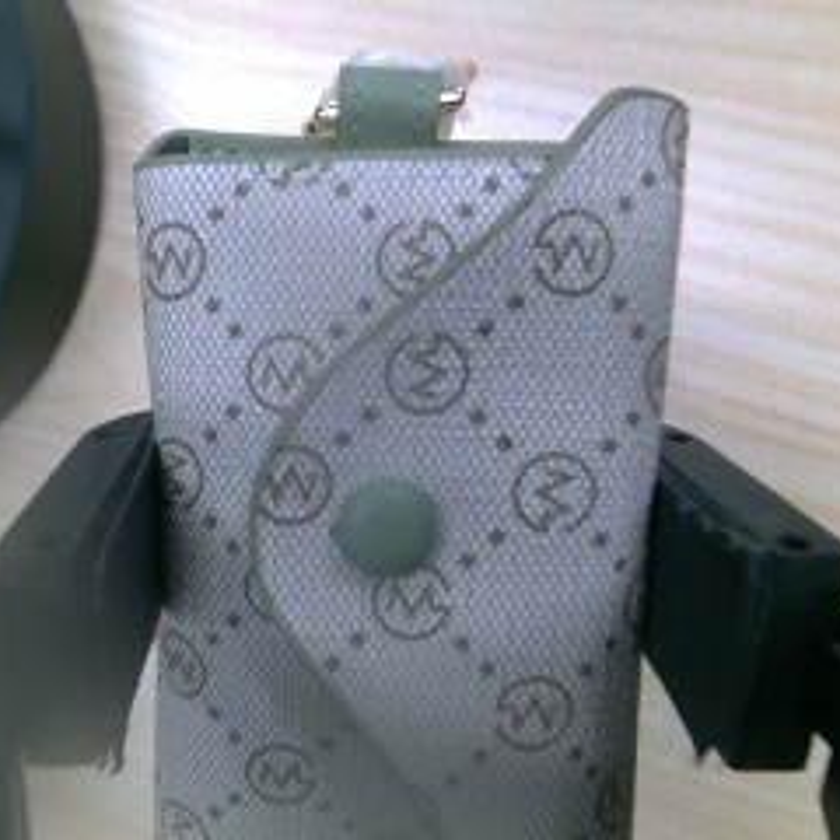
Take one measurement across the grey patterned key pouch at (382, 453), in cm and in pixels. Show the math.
Real span ≈ 4.7 cm
Edges: (162, 453), (656, 453)
Apparent span = 656 - 162 = 494 px
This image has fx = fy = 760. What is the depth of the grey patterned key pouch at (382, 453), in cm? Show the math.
Distance from the camera = focal length × real span / apparent span = 760 × 4.7 / 494 = 7.2 cm
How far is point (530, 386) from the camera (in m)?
0.067
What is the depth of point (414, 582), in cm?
7.0
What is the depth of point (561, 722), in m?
0.072
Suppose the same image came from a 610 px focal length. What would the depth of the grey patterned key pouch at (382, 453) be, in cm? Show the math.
Distance from the camera = focal length × real span / apparent span = 610 × 4.7 / 494 = 5.8 cm
